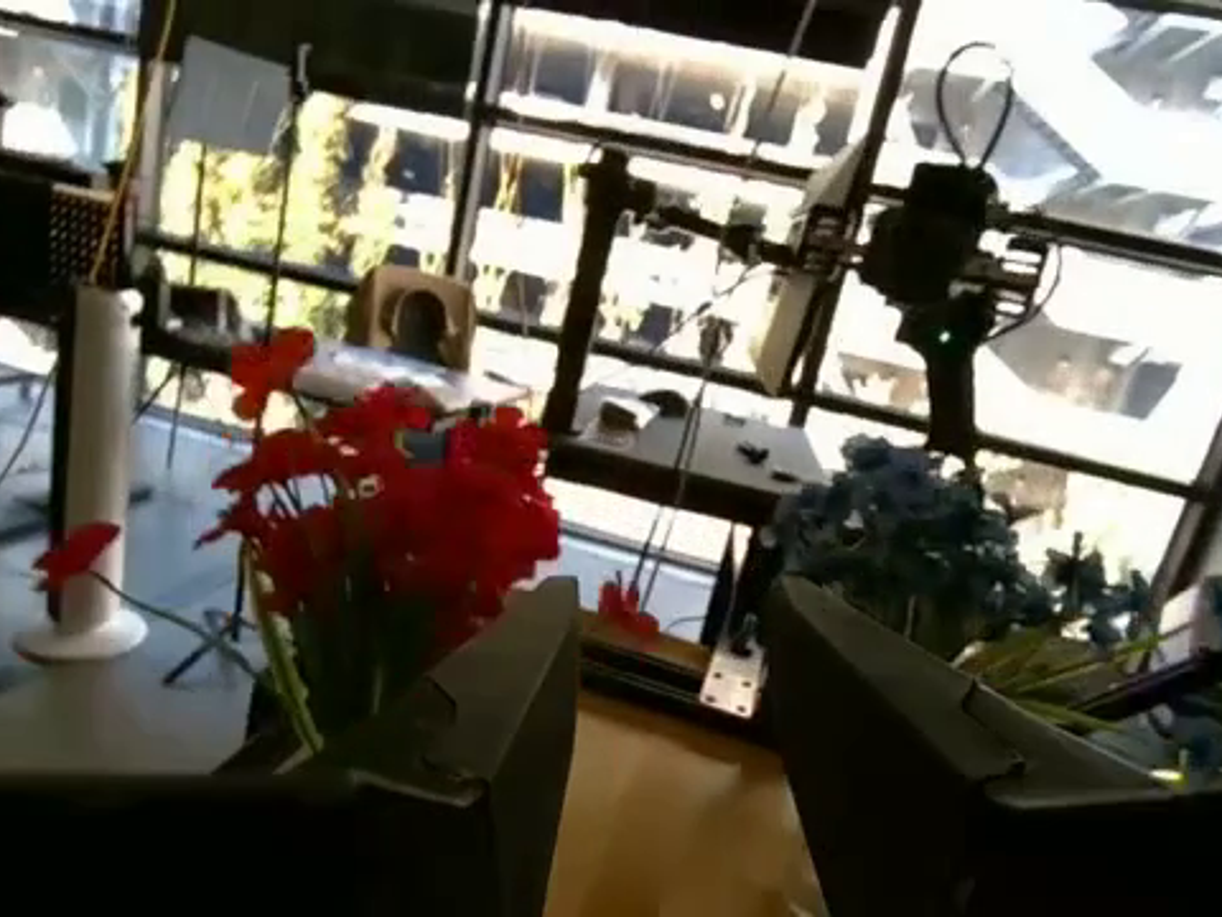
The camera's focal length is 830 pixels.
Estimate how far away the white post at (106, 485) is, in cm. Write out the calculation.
True size ≈ 90.5 cm
Opposite edges: (76, 660), (134, 326)
Size in the image = √((134 − 76)² + (660 − 326)²) = 339 px
Depth = focal length × true size ÷ size in the image = 830 × 90.5 ÷ 339 = 221.6 cm
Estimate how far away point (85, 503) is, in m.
2.122
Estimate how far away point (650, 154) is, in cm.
355.4
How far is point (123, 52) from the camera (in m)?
3.449
